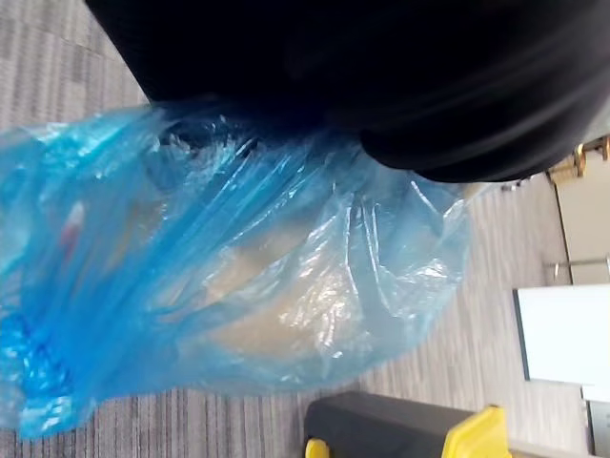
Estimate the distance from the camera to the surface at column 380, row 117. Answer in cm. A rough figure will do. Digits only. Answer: 7
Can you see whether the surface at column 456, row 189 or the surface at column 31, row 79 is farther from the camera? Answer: surface at column 31, row 79
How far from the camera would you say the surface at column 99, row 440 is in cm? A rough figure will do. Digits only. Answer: 48
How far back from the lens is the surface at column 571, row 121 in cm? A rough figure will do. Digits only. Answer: 6
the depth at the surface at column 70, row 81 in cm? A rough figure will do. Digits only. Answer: 51
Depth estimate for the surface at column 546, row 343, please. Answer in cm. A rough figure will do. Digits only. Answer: 252
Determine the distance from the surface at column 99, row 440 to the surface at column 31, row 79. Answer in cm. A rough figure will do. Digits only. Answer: 61
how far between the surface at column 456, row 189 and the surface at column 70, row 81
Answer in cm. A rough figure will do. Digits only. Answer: 67
